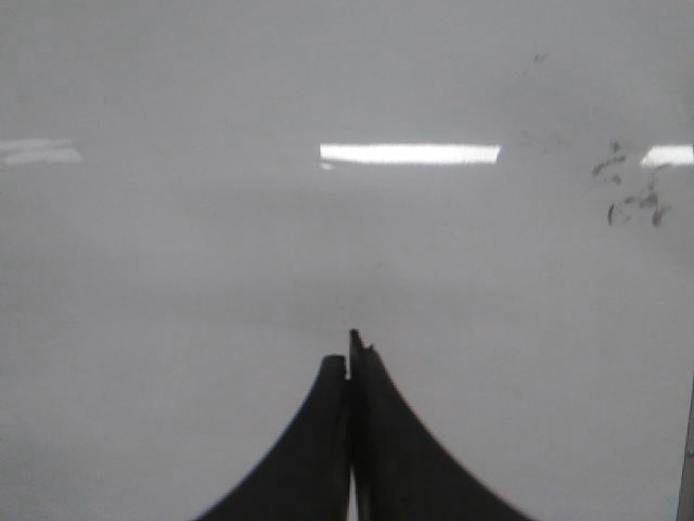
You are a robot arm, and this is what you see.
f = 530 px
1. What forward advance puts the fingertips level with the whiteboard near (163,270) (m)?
0.253 metres.
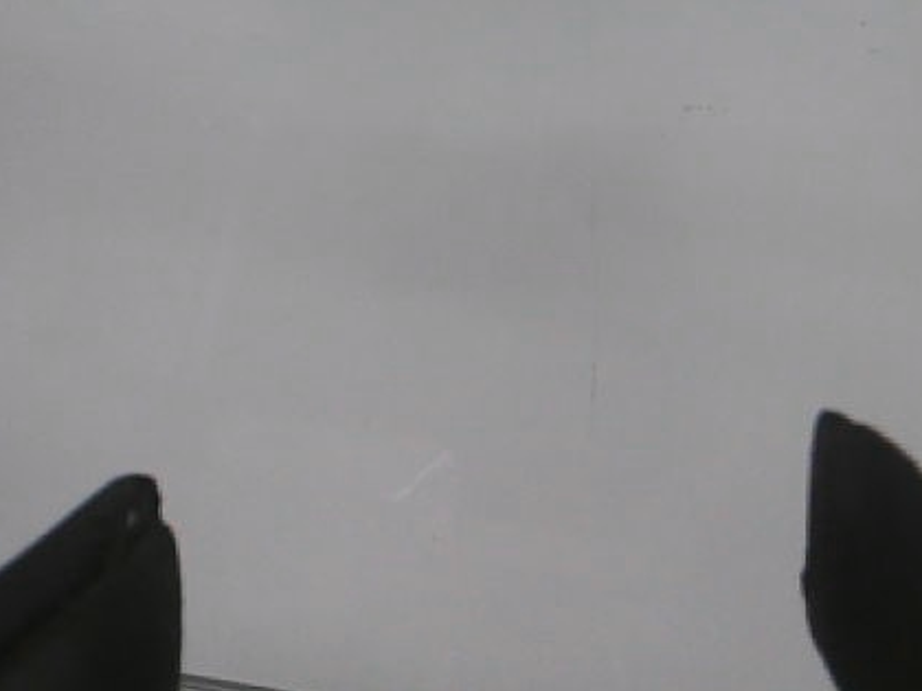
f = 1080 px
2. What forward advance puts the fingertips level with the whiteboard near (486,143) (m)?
0.235 metres.
